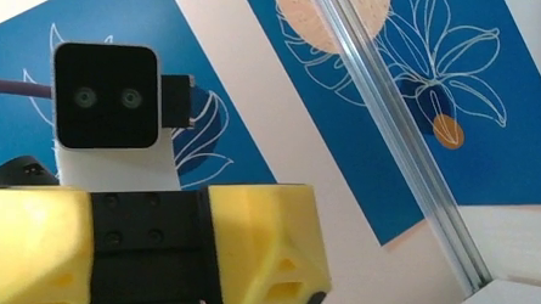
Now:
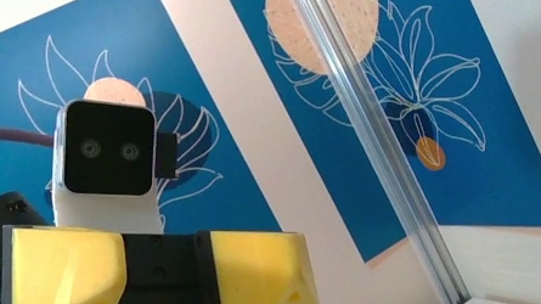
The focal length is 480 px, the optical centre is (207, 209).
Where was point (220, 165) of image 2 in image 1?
[230, 150]
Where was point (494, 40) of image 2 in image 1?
[514, 8]
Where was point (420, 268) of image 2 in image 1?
[439, 250]
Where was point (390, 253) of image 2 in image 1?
[408, 236]
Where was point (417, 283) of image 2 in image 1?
[436, 266]
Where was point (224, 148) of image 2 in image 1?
[234, 133]
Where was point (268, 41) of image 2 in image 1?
[276, 21]
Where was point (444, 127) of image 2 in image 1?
[462, 103]
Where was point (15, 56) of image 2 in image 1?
[19, 45]
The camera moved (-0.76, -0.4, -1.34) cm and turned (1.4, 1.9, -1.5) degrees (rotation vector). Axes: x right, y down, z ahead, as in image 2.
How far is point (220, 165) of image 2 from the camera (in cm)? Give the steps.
Same point in image 1: (230, 150)
Lens distortion: small
Without the rotation = (230, 150) rotated by (-1.4, -1.9, 1.5) degrees = (215, 162)
Parallax in x = 215 - 220 = -5 px, too small to triangulate
Depth ~ 79.5 cm
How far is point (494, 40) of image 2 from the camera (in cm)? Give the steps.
Same point in image 1: (514, 8)
Lens distortion: small
Without the rotation = (514, 8) rotated by (-1.4, -1.9, 1.5) degrees = (494, 33)
Parallax in y = 33 - 40 = -7 px, too small to triangulate
Depth ~ 57.0 cm
